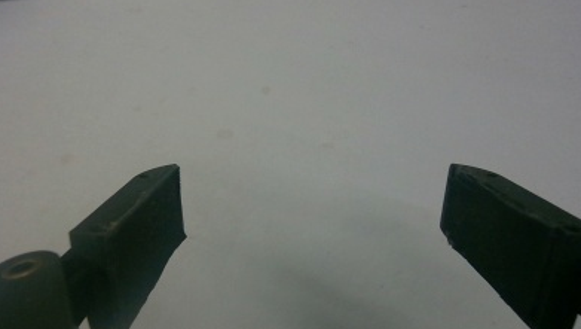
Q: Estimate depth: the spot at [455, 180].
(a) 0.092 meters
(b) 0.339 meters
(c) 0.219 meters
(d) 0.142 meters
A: a
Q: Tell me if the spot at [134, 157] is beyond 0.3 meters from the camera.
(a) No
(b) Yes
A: a
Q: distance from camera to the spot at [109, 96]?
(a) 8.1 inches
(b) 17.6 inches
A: a
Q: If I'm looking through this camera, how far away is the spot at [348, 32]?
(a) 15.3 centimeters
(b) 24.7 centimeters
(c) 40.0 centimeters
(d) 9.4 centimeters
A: b
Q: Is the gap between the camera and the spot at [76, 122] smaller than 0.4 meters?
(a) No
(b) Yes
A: b
